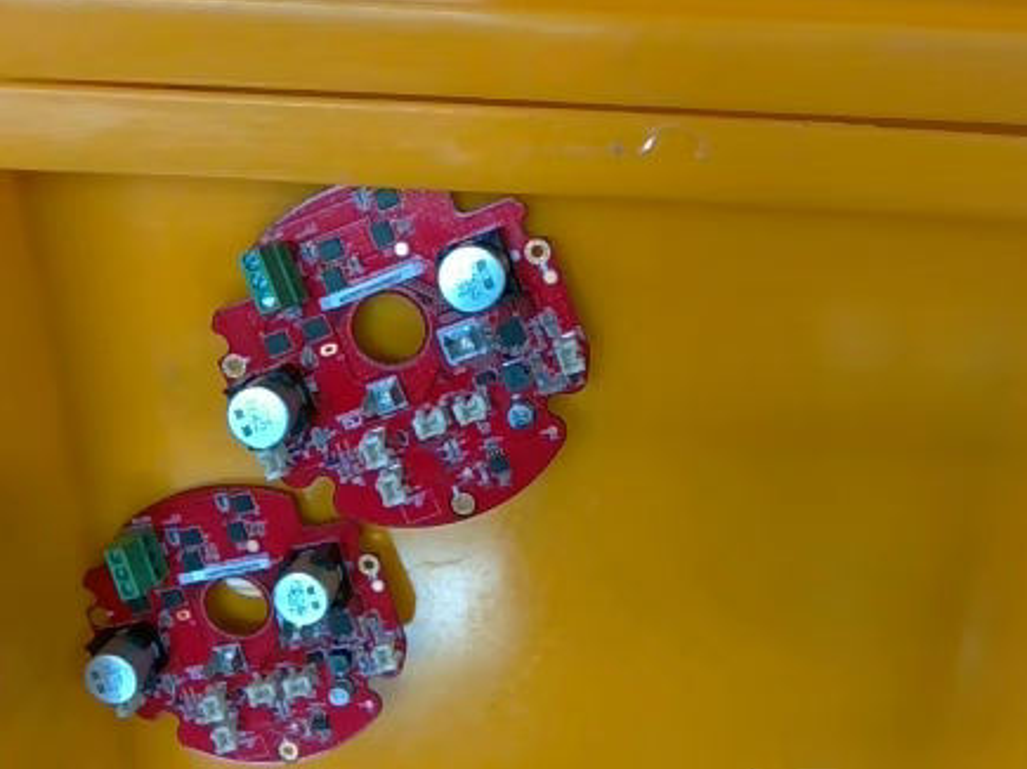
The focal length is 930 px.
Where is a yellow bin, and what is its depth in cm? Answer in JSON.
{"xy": [815, 57], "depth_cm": 15.5}
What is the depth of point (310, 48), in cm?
15.5
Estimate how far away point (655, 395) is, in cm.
25.0
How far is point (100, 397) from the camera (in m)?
0.253
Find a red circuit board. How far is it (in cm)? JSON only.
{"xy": [272, 692], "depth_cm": 27.4}
